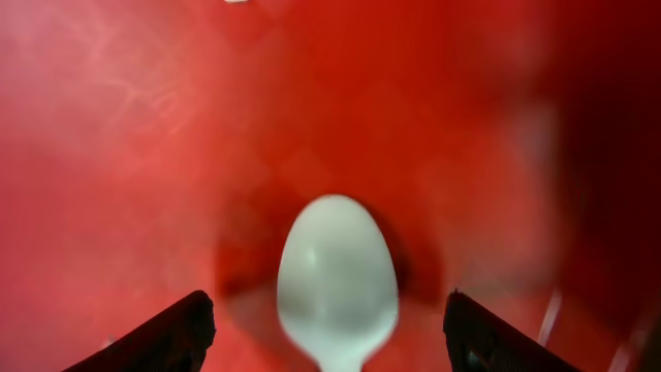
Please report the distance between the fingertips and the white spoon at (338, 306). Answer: 0.3 centimeters, roughly.
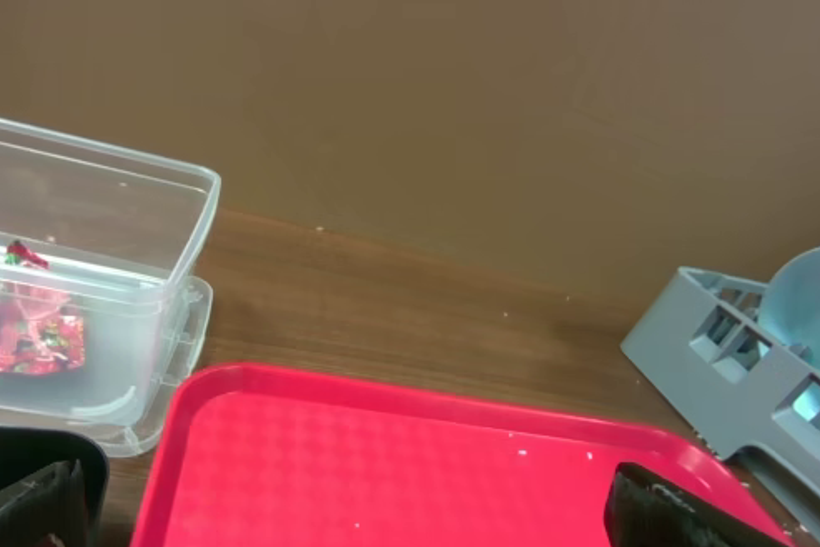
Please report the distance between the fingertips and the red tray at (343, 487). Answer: 22.3 centimeters, roughly.
